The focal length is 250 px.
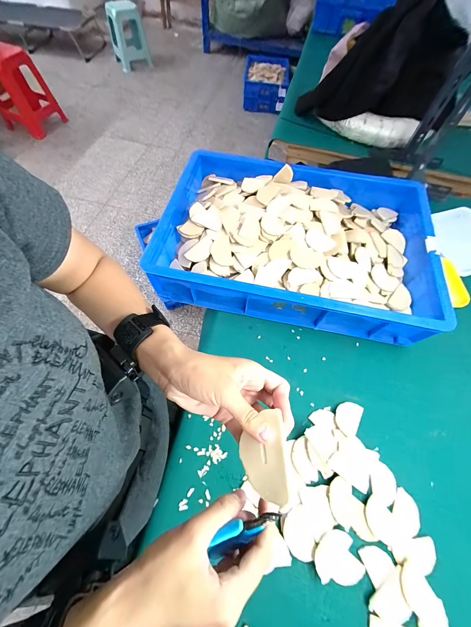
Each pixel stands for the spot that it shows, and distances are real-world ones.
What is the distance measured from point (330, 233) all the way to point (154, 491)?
590mm

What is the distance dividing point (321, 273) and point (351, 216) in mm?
224

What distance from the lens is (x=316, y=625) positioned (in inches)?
14.13

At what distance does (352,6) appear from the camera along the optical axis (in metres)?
1.369

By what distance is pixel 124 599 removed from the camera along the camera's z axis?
0.555 feet

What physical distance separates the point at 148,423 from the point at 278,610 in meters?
0.339

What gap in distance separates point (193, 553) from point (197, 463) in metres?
0.270

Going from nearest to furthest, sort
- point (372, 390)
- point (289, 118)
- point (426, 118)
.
point (372, 390) < point (426, 118) < point (289, 118)

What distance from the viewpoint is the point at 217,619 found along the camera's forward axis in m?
0.165

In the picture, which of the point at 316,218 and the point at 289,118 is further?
the point at 289,118

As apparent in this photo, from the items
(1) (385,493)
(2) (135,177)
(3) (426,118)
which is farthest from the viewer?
(2) (135,177)

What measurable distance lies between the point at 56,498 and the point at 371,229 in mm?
726

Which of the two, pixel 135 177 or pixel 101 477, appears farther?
pixel 135 177

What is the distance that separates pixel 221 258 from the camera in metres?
0.546

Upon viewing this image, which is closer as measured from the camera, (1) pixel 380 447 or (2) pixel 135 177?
(1) pixel 380 447

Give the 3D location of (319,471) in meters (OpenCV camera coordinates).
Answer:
(0.144, 0.272, 0.424)

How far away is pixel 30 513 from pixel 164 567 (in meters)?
0.097

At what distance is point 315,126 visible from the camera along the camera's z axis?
3.141 ft

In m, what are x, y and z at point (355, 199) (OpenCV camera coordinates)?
(0.338, -0.322, 0.695)

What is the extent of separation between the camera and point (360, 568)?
1.239 ft

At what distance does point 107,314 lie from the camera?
278mm

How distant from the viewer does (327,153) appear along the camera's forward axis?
92.8 cm

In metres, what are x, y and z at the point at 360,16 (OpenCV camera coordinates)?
(0.689, -1.636, 1.359)
